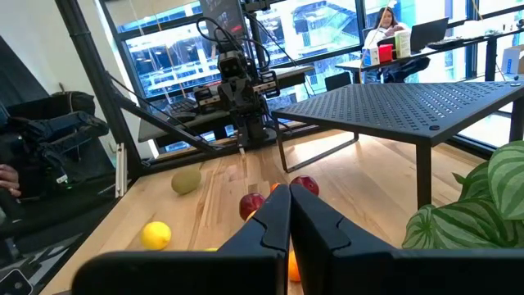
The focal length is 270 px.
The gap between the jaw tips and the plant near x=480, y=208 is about 17.7cm.
